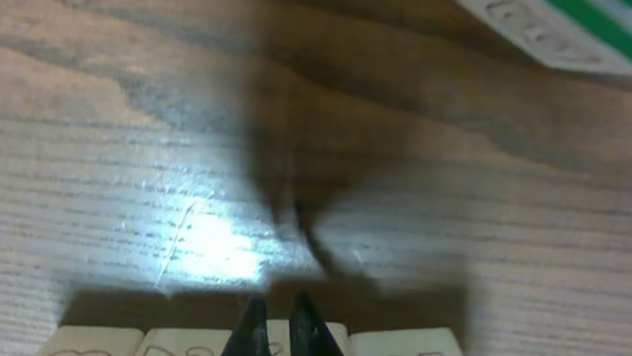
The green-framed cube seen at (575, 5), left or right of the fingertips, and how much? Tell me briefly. Probably 4.9 centimetres right.
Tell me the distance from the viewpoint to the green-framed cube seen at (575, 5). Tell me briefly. About 6.6 centimetres.
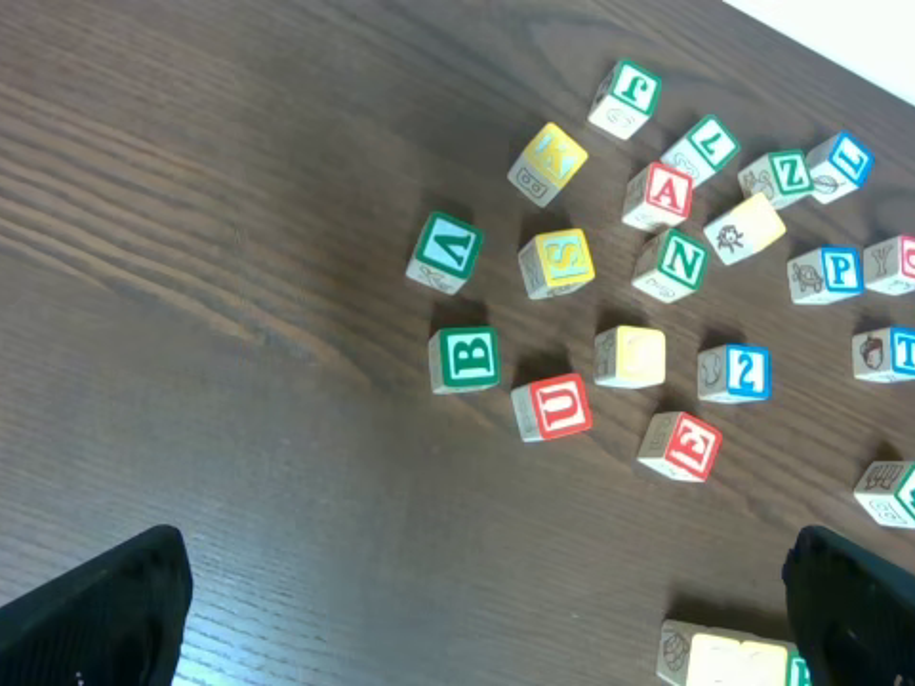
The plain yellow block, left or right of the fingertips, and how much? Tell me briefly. Probably 8.1 centimetres right.
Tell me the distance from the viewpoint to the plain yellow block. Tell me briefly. About 34.2 centimetres.
